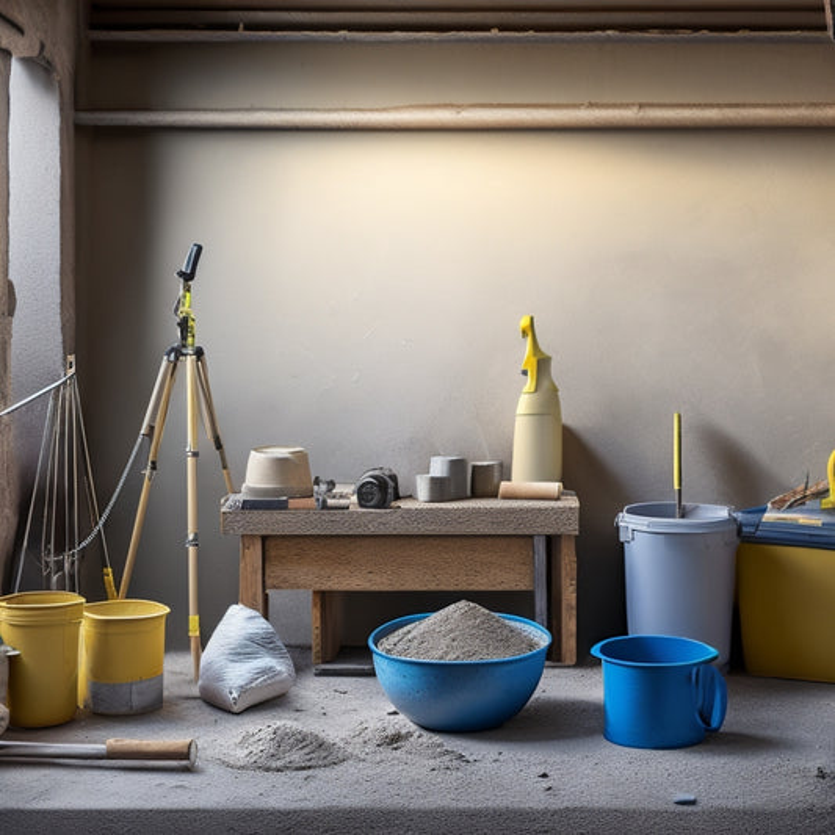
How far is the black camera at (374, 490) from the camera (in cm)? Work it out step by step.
Edges: (354, 488), (399, 488)
Actual span ≈ 17.3 cm
Apparent span = 399 - 354 = 45 px
Focal length ≈ 1120 px
Distance = focal length * actual span / apparent span = 1120 * 17.3 / 45 = 430.6 cm
